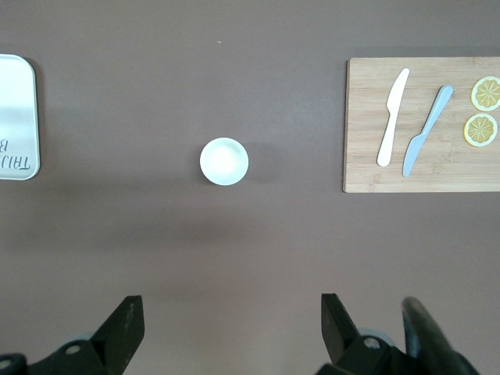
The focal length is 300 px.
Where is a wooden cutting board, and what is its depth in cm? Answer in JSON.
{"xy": [448, 164], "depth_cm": 55.0}
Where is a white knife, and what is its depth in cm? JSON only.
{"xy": [398, 87], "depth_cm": 52.8}
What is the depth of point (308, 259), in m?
0.589
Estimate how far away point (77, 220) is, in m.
0.577
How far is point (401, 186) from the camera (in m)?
0.556
